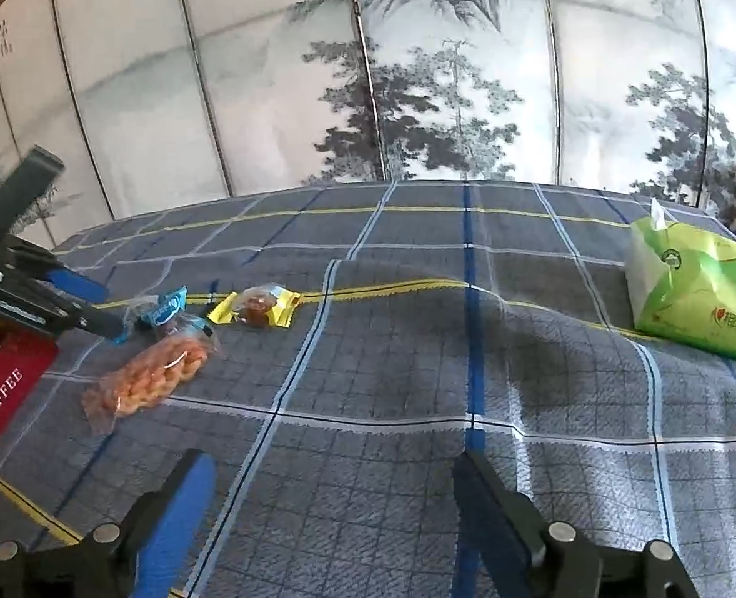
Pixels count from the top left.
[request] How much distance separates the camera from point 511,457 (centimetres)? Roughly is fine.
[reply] 16 cm.
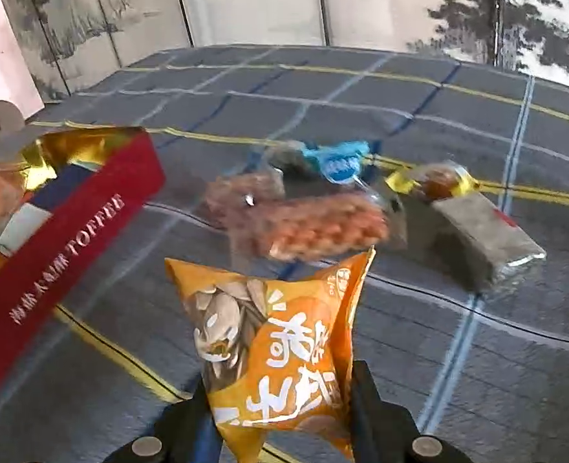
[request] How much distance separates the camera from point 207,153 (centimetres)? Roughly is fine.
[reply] 36 cm.
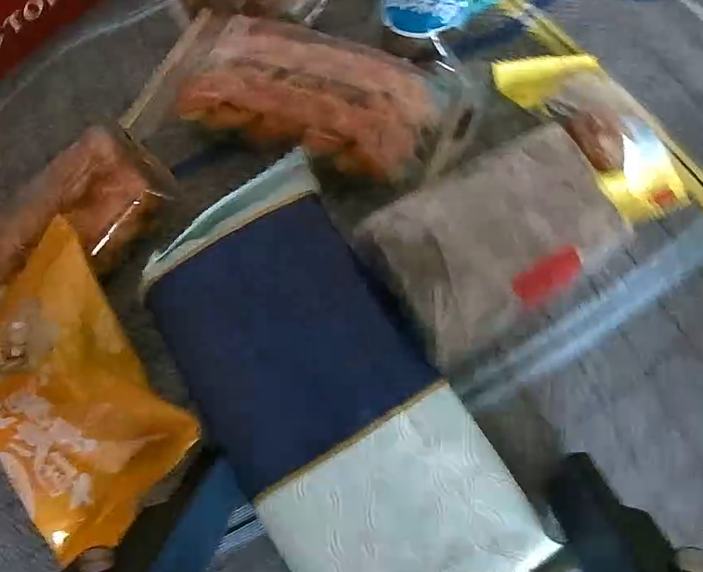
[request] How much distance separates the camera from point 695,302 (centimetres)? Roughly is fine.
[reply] 13 cm.
